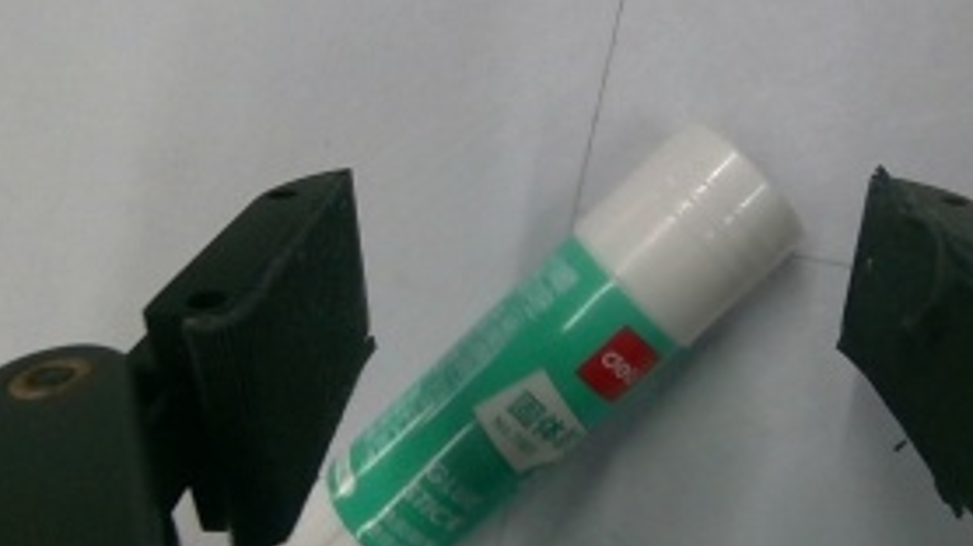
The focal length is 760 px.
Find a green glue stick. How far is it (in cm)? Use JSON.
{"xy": [673, 250], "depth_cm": 11.2}
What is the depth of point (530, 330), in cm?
11.4
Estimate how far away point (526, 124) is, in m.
0.141
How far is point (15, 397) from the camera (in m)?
0.069
